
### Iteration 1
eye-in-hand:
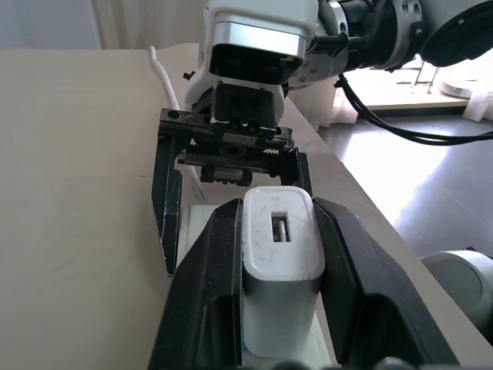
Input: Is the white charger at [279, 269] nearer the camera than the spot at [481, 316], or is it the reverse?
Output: The white charger at [279, 269], it seems.
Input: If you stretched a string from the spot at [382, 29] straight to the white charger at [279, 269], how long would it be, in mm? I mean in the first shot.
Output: Roughly 229 mm.
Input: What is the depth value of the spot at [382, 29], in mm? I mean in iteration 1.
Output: The depth is 229 mm.

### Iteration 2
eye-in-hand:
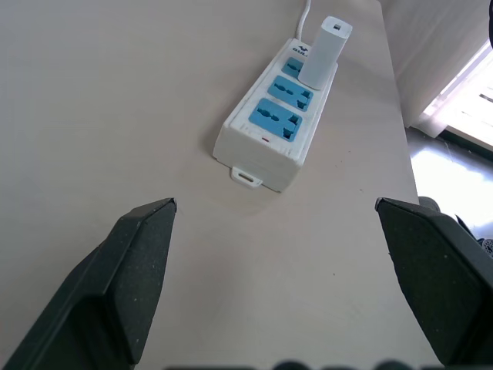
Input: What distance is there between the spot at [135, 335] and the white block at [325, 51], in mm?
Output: 224 mm or so.
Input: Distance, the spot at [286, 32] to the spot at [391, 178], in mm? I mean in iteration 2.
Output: That's roughly 237 mm.
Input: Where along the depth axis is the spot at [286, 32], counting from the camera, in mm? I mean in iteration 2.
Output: Estimated at 384 mm.
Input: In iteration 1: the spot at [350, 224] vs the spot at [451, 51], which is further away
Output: I think the spot at [451, 51].
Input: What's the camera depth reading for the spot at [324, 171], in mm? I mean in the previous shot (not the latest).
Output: Around 255 mm.
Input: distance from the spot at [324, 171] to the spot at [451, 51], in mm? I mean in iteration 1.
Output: Approximately 134 mm.
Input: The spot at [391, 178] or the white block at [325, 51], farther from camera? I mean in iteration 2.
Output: My answer is the spot at [391, 178].
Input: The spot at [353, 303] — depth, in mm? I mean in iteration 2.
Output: I'd estimate 176 mm.
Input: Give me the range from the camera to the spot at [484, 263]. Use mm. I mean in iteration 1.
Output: 320 mm, roughly.
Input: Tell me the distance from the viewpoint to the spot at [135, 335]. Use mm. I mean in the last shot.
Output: Depth: 68 mm.
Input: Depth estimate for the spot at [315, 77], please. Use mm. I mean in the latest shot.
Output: About 240 mm.
